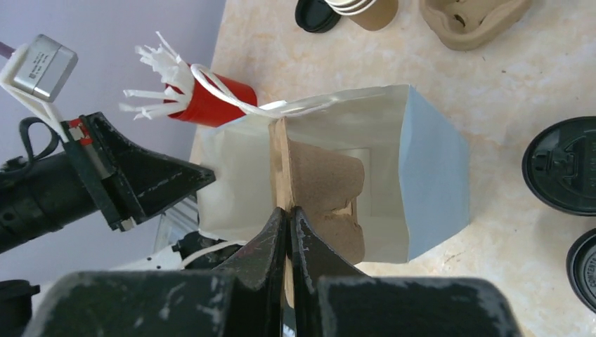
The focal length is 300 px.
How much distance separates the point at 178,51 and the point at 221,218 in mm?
579

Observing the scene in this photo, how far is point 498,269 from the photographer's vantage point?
377 mm

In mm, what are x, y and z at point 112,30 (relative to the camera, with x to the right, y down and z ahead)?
(-379, -285, 612)

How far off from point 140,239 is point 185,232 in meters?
0.142

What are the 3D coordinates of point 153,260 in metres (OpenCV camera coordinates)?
(-0.234, 0.146, 0.489)

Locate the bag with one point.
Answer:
[429, 175]

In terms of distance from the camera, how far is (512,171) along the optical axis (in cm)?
37.5

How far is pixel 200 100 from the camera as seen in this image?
0.534 m

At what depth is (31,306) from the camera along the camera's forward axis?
0.407 m

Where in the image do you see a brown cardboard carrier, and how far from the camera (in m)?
[323, 186], 0.181 m

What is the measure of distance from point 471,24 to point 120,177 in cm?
43.5

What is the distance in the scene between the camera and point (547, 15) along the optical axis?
0.363 metres

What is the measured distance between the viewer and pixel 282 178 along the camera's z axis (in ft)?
0.495

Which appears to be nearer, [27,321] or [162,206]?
[162,206]

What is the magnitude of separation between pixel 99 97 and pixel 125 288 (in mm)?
736

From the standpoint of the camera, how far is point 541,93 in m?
0.363

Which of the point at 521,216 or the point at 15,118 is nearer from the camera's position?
the point at 521,216

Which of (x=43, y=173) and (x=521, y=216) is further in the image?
(x=521, y=216)

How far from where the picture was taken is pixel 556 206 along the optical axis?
0.276 m
